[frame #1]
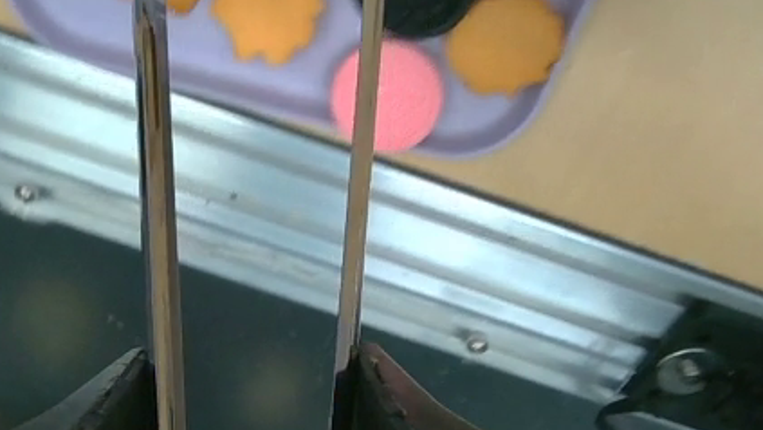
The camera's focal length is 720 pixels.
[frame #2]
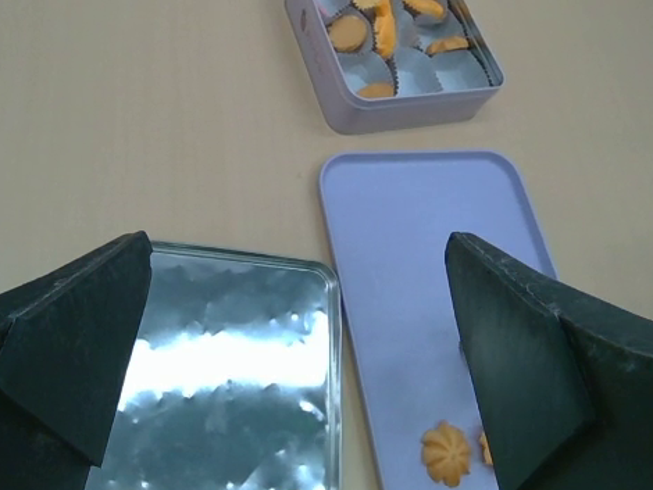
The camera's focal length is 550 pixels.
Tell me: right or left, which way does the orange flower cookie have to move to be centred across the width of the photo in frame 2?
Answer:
Left.
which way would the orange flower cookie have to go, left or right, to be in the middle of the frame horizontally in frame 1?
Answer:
Right.
